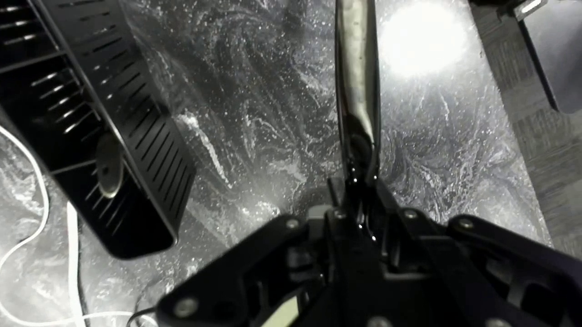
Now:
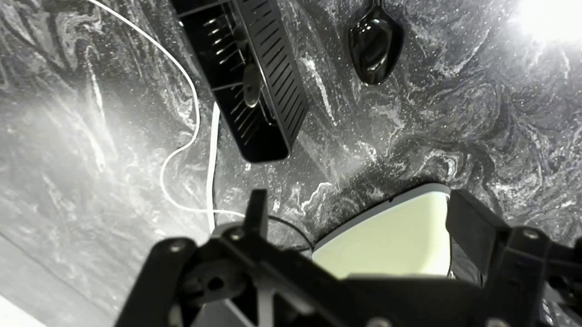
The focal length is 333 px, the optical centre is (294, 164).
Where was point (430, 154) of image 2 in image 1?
hidden
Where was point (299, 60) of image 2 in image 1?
[177, 118]
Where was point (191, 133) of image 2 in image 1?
[37, 220]
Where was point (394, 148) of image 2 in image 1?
[299, 205]
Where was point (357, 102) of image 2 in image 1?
[252, 160]
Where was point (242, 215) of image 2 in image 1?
[125, 313]
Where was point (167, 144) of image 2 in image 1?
[2, 238]
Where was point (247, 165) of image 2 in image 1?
hidden
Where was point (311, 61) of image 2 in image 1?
[192, 119]
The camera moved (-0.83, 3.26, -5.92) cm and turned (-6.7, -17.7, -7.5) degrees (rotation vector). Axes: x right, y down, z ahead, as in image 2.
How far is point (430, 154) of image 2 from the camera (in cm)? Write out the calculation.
Same point in image 1: hidden, so can't triangulate
Depth by eye ≈ 43.8 cm
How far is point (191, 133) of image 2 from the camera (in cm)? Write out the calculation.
Same point in image 1: (37, 220)
Lens distortion: small
Without the rotation = (37, 220) rotated by (6.7, 17.7, 7.5) degrees = (172, 152)
Parallax in x = 172 - 191 = -19 px
Pixels from centre = 172 - 294 = -122 px
Depth = (focal length × move right - pixels from centre × move ahead) / parallax = (333 × (-0.83) - (-122) × (-5.92)) / (-19) = (-276.39 - 722.24) / (-19) = -998.63 / (-19) = 52.6 cm
